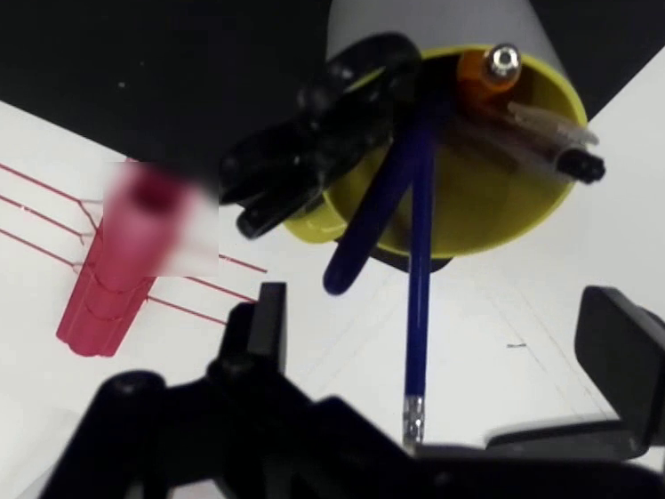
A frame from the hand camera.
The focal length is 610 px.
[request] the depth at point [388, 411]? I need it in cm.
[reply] 47.3 cm.
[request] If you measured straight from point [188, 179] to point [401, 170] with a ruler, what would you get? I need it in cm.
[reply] 17.4 cm.
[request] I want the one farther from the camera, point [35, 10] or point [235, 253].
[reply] Point [235, 253].
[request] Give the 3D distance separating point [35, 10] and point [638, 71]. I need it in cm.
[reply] 26.6 cm.
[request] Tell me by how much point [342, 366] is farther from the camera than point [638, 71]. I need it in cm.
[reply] 17.0 cm.
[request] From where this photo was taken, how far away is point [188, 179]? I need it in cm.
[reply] 32.2 cm.
